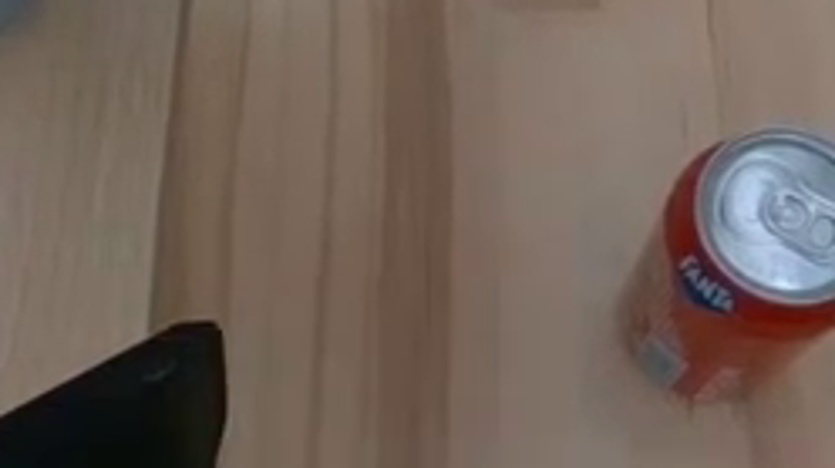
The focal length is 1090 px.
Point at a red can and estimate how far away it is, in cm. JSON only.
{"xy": [752, 277], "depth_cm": 30.9}
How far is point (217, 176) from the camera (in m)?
0.449
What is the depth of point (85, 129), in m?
0.297
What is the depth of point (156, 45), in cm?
30.6
